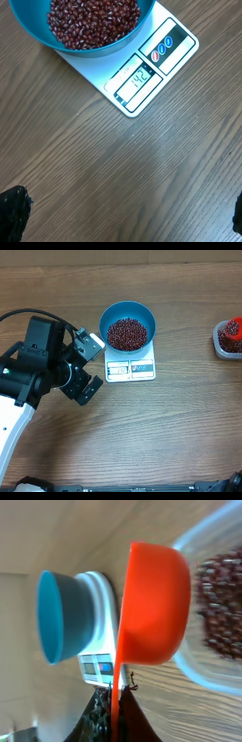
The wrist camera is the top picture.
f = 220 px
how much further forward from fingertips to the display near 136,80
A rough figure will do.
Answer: 24 centimetres.
